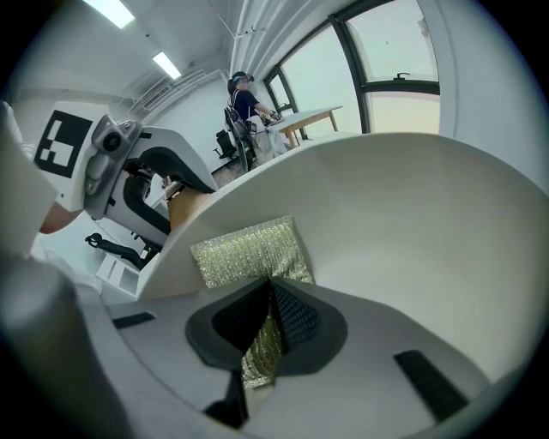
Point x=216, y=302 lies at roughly 63 mm from the camera.
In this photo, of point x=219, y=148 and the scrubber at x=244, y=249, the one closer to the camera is the scrubber at x=244, y=249.
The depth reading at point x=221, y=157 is 3587 mm.
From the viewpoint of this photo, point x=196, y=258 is 123 mm away.
